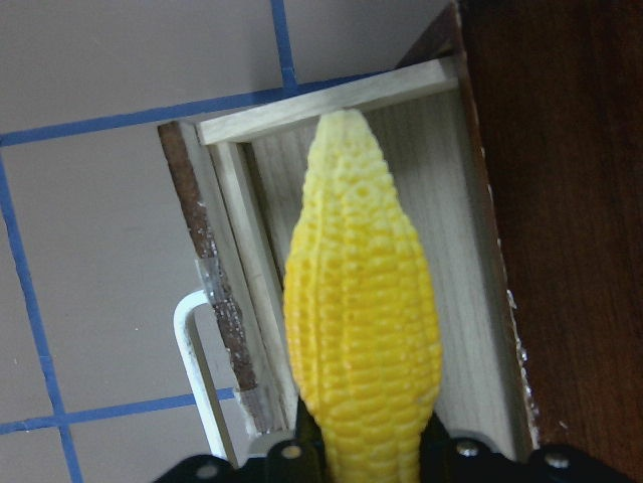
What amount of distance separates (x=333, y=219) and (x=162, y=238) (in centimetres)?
29.8

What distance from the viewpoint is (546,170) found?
17.6 centimetres

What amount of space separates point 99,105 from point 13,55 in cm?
7.5

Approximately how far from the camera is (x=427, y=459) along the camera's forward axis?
120 millimetres

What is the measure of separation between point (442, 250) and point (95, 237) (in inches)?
11.08

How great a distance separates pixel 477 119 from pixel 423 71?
4.1 centimetres

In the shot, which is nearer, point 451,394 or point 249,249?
point 249,249

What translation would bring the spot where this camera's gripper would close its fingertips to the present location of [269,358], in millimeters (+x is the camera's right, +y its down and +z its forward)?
(-40, 0, 73)

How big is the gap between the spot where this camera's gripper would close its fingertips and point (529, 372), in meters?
0.07

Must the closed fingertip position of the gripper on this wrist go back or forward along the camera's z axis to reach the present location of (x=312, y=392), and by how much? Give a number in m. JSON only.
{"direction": "back", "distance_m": 0.036}

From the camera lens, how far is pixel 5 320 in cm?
39.2

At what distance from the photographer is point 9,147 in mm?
372

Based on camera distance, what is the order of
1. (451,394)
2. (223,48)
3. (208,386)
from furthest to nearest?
1. (223,48)
2. (451,394)
3. (208,386)

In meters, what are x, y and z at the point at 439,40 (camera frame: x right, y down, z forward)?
(0.048, -0.084, 0.194)

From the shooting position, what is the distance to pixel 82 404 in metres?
0.41

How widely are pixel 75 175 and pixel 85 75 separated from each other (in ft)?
0.26

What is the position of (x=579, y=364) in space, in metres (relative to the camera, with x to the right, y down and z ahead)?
(0.101, 0.048, 0.184)

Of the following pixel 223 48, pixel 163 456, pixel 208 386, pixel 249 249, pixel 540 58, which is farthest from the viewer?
pixel 163 456

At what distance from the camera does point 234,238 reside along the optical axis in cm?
22.2

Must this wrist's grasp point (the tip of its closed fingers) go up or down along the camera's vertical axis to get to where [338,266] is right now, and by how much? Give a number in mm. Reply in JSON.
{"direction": "up", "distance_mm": 52}

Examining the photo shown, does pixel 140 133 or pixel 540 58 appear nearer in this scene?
pixel 540 58

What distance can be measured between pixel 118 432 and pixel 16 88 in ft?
0.98

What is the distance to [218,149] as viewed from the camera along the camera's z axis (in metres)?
0.21

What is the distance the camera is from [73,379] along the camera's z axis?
0.40m

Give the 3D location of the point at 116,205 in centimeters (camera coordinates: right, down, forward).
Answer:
(-17.0, -3.1, 38.0)

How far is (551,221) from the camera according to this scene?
7.01 inches

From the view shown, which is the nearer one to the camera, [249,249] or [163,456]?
[249,249]
